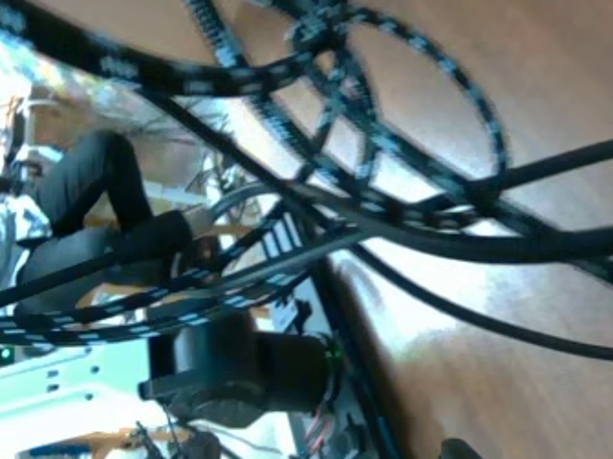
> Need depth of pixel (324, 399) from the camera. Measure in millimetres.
459 mm
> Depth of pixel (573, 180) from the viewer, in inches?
14.2 in
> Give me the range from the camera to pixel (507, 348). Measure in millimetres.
375 mm
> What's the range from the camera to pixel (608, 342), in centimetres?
32.2 cm
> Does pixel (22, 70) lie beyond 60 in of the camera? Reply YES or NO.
YES
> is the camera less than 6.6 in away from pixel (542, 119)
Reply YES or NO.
NO
